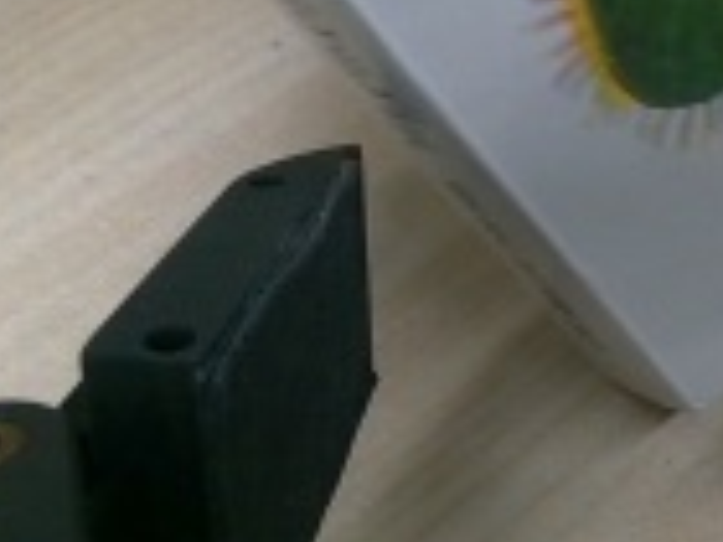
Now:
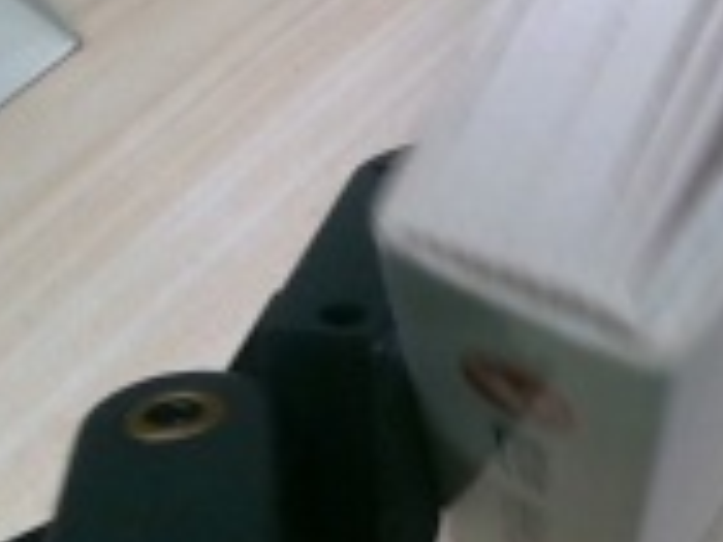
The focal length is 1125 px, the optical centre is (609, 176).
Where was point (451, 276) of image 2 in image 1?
moved
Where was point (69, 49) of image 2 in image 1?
out of view
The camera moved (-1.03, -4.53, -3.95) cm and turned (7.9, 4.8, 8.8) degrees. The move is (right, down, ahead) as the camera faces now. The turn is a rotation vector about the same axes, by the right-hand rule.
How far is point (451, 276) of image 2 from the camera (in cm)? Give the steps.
Match in image 1: it moved, so can't triangulate
Depth by eye: about 6.5 cm
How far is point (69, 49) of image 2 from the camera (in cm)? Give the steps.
Match in image 1: out of view, so can't triangulate
Depth by eye: about 21.9 cm
